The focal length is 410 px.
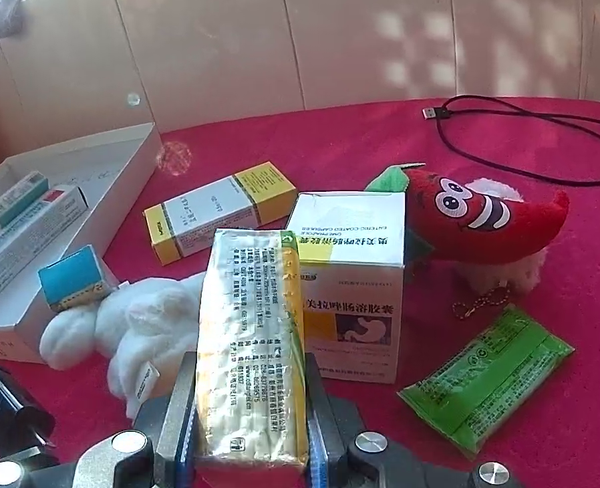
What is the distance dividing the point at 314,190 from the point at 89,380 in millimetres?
230

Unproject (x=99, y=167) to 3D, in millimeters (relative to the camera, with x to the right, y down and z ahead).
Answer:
(-244, -98, 459)

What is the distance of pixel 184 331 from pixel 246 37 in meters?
0.389

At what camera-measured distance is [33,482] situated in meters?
0.059

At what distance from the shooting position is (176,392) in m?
0.091

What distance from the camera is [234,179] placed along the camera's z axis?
33.6 centimetres

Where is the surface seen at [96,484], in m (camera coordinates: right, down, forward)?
(-0.036, 0.044, 0.058)

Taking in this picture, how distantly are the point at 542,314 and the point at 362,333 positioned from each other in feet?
0.405

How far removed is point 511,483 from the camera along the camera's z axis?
64 millimetres

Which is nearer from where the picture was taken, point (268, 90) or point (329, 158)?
point (329, 158)

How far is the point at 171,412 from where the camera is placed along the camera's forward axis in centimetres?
8.4

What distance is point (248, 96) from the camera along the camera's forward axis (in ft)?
1.606

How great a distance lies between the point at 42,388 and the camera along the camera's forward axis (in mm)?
216

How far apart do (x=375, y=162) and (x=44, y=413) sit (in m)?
0.325

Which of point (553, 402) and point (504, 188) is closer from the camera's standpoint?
point (553, 402)

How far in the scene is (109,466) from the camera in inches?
2.51

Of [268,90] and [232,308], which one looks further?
[268,90]

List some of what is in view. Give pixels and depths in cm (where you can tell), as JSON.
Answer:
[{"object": "black USB cable", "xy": [538, 144]}, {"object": "green packet", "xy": [484, 378], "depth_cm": 17.6}, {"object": "red chili plush", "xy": [484, 218], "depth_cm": 18.6}, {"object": "yellow tissue pack", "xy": [251, 345], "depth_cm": 10.0}]
